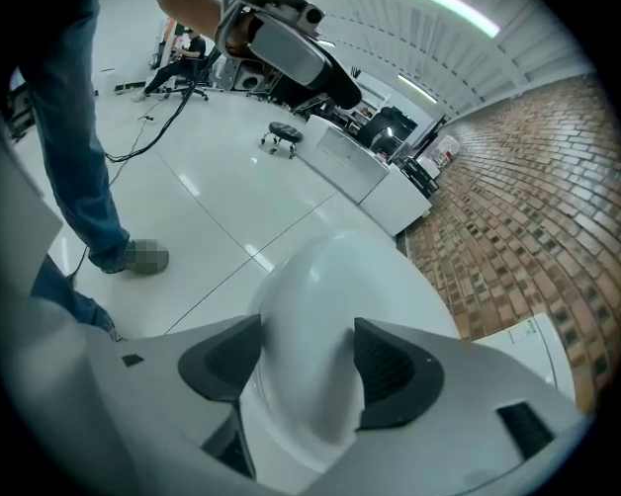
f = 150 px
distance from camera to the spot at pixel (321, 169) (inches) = 54.2
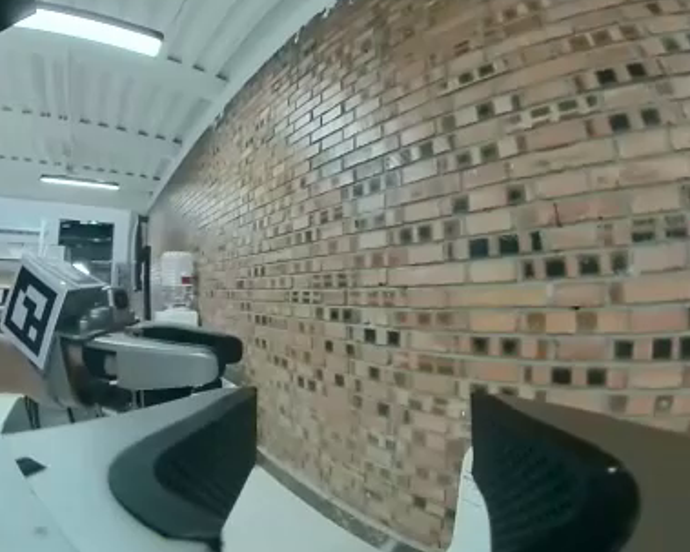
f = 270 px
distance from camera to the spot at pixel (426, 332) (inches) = 29.1
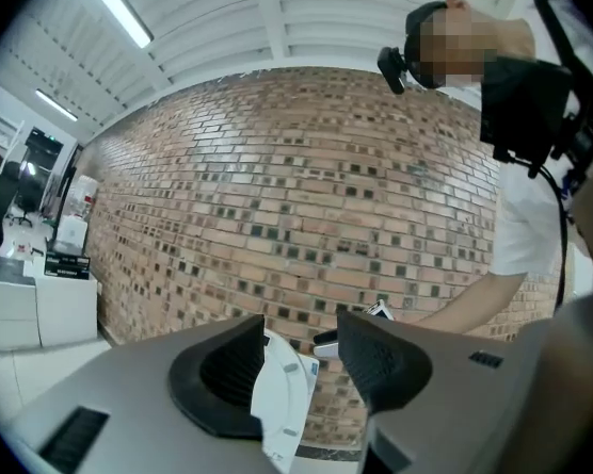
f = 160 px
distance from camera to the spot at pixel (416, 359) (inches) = 1.6
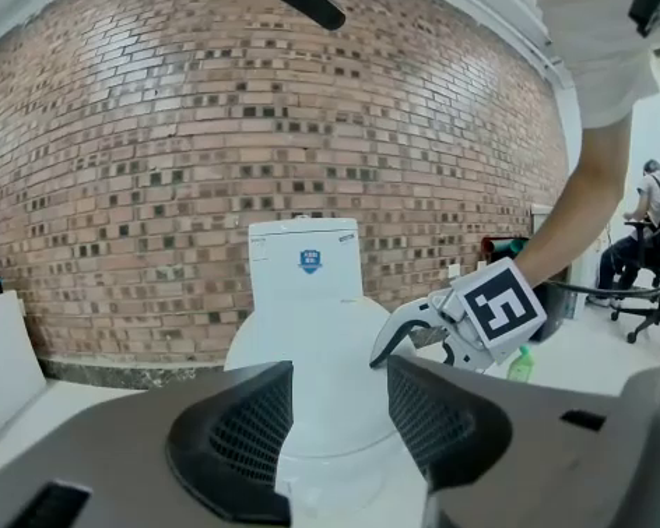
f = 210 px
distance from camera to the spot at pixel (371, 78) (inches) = 30.6
